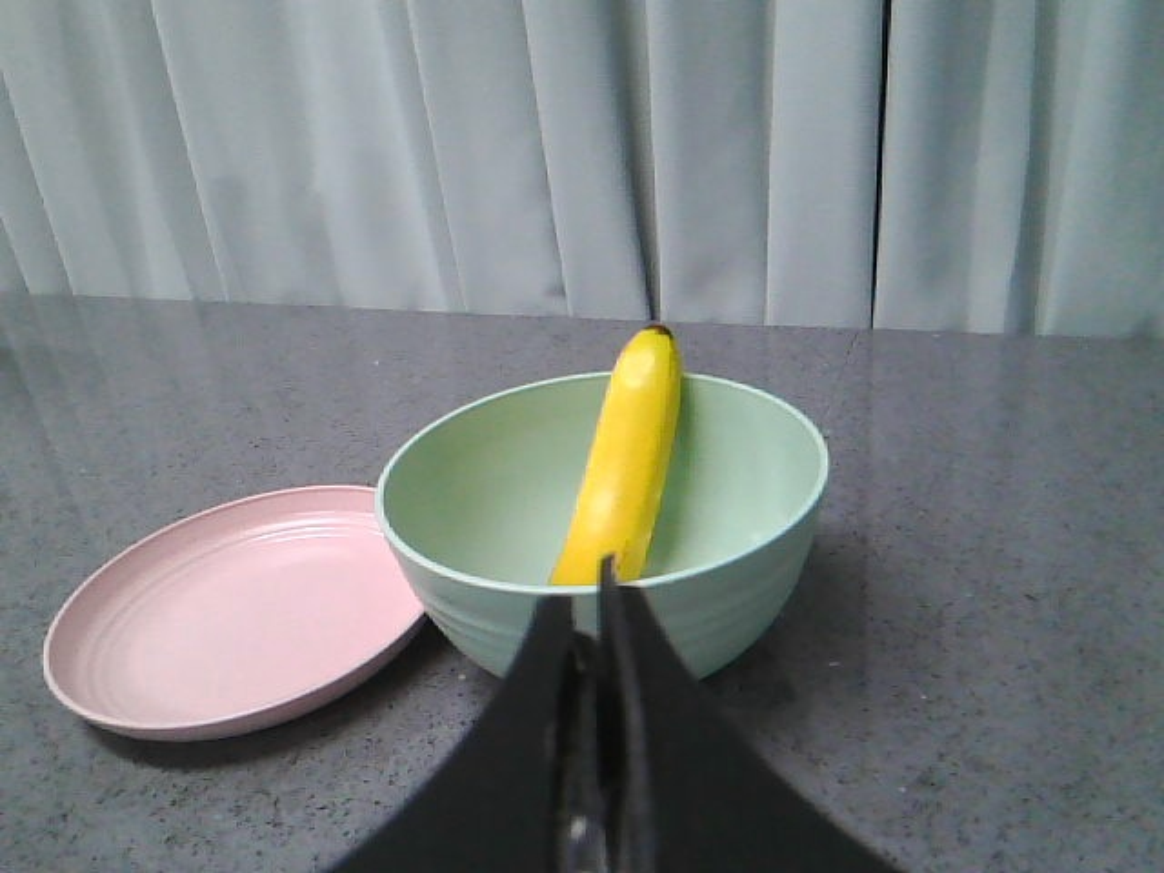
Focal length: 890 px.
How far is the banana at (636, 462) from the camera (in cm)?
43.4
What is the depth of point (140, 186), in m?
1.026
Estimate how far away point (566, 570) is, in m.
0.415
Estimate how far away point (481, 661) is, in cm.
36.3
